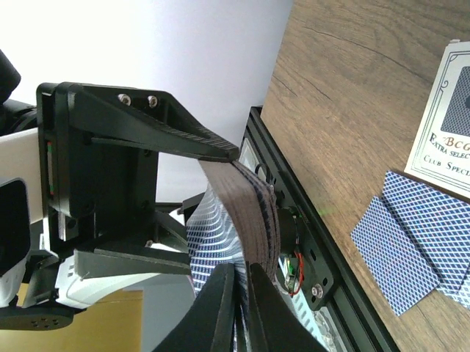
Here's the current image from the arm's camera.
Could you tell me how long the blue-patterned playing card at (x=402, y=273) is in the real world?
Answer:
8.3 cm
